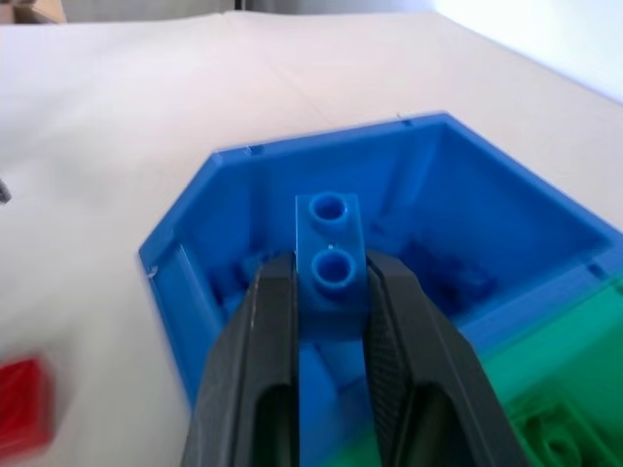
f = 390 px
Measure the straight-line distance from the dropped red block near column 26, row 391 to the small blue block near column 334, row 297. Use cm. Answer: 13.7
The small blue block near column 334, row 297 — how wide is it in reality (cm)? Answer: 1.5
What's the camera's distance to the dropped red block near column 26, row 391 (cm)? Answer: 14.4
How long do you think the small blue block near column 334, row 297 is (cm)? Answer: 3.6
